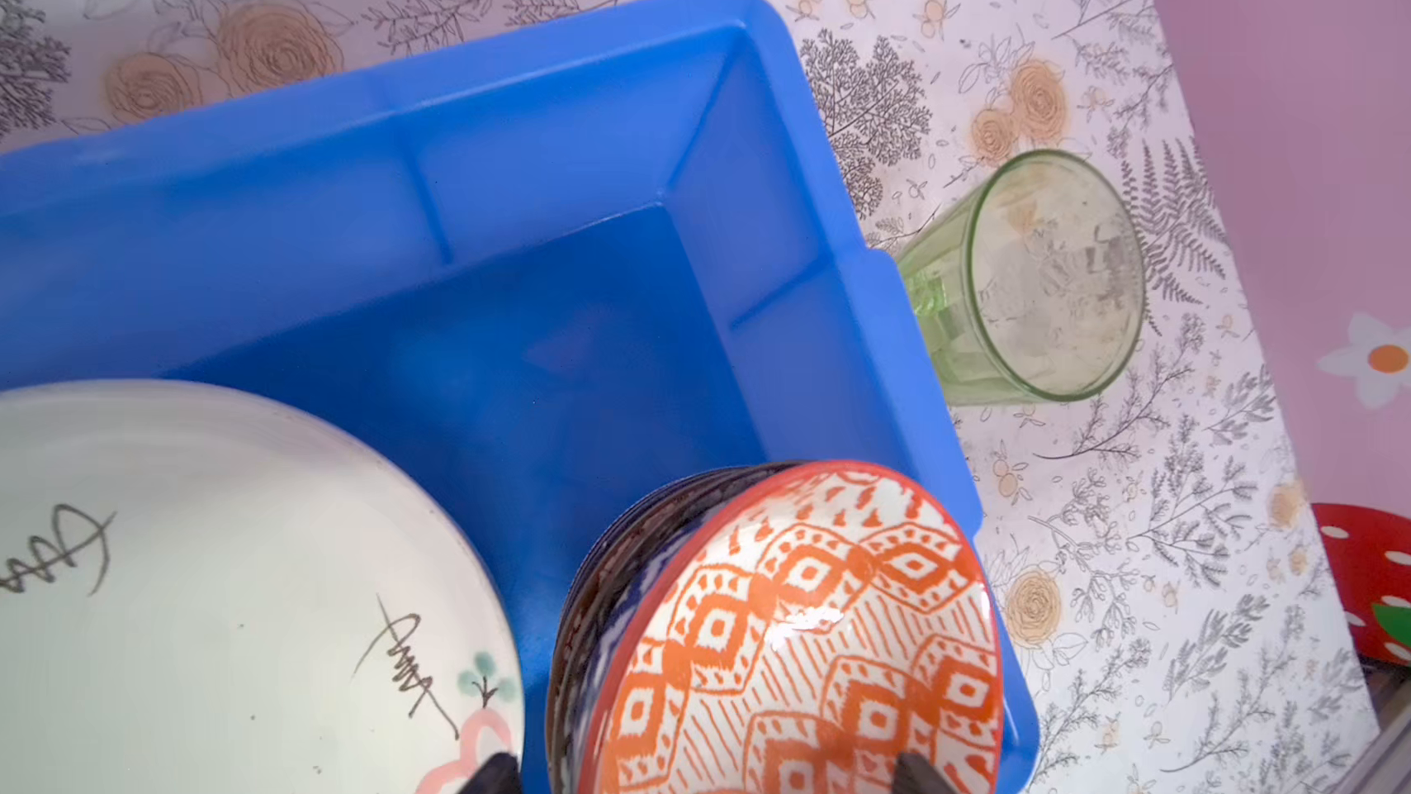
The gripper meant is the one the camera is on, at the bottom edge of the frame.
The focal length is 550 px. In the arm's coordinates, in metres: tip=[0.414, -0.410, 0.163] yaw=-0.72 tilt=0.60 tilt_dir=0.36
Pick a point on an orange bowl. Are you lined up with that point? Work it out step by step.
Orange bowl: at (797, 676)
Going straight down, the gripper lands at: (644, 692)
Gap right in the image ≈ 0.051 m
Gap up in the image ≈ -0.005 m, ignoring height (the point only appears above the landing spot because of the viewpoint)
Image right, in the arm's axes = (cos(yaw), sin(yaw)) = (cos(-0.72), sin(-0.72)) = (0.752, -0.659)
Image up, in the arm's axes = (-sin(yaw), cos(yaw)) = (0.659, 0.752)
Move = gap right · image right + gap up · image up = 0.051 · (0.752, -0.659) + (-0.005) · (0.659, 0.752) = (0.035, -0.037) m
New position = tip + move = (0.414, -0.410) + (0.035, -0.037) = (0.449, -0.447) m
Distance to move = √(0.035² + (-0.037)²) = 0.051 m
Lined up (within 0.02 m)? 0.051 ≥ 0.02, so no
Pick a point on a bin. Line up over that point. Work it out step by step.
Bin: at (541, 118)
Going straight down, the gripper lands at: (644, 692)
Gap right in the image ≈ -0.026 m
Gap up in the image ≈ 0.143 m
Image right, in the arm's axes = (cos(yaw), sin(yaw)) = (cos(-0.72), sin(-0.72)) = (0.752, -0.659)
Image up, in the arm's axes = (-sin(yaw), cos(yaw)) = (0.659, 0.752)
Move = gap right · image right + gap up · image up = -0.026 · (0.752, -0.659) + 0.143 · (0.659, 0.752) = (0.075, 0.125) m
New position = tip + move = (0.414, -0.410) + (0.075, 0.125) = (0.489, -0.285) m
Distance to move = √(0.075² + 0.125²) = 0.146 m
Lined up to begin with (within 0.02 m)? 0.146 ≥ 0.02, so no
